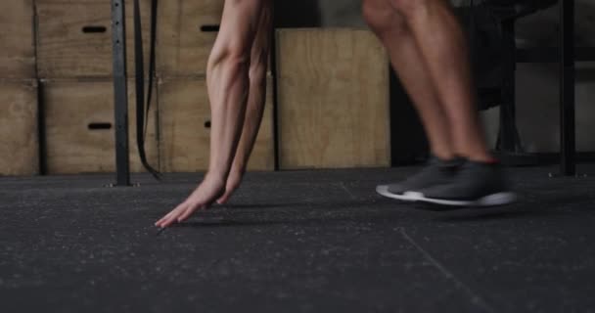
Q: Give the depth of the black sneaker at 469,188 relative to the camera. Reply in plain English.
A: Roughly 9.5 feet from the viewpoint.
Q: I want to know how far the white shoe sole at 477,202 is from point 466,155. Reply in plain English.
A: I get 0.5 feet.
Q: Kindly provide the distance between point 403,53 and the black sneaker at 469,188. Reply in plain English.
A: My estimate is 2.0 feet.
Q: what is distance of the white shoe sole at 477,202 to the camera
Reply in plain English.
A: 9.5 feet.
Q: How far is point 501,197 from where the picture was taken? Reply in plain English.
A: The camera is 9.5 feet from point 501,197.
